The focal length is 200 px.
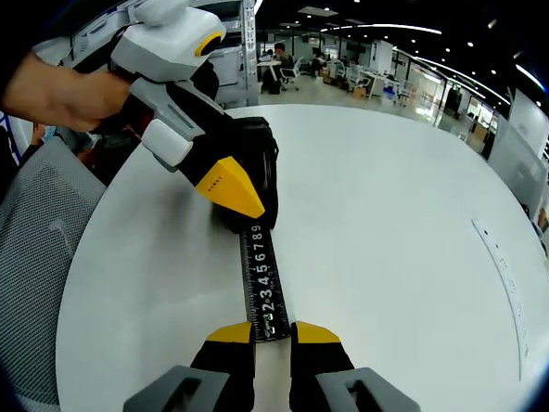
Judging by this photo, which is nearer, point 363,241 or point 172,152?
point 172,152

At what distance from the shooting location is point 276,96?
331.3cm

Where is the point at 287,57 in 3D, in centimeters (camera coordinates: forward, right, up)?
(338.1, 28.9, 324.4)

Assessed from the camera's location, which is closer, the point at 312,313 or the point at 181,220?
the point at 312,313

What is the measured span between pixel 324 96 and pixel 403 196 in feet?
12.72

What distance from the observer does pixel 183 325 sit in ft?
0.37

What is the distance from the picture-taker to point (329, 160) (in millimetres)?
260

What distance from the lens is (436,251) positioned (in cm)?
15.5

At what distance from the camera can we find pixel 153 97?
105mm

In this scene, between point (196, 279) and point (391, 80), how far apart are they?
5.18 m

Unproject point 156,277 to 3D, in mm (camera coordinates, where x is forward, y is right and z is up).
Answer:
(138, -102, -59)

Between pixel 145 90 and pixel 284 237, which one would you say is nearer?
pixel 145 90

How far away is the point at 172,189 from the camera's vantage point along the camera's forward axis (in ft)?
0.73

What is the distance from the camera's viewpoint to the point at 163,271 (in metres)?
0.14

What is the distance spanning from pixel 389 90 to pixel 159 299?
521.8 cm

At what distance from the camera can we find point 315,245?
0.16 m

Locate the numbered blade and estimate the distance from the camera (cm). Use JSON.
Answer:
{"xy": [261, 281], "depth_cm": 12.5}

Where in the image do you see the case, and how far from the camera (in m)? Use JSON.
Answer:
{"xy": [254, 166], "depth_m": 0.150}
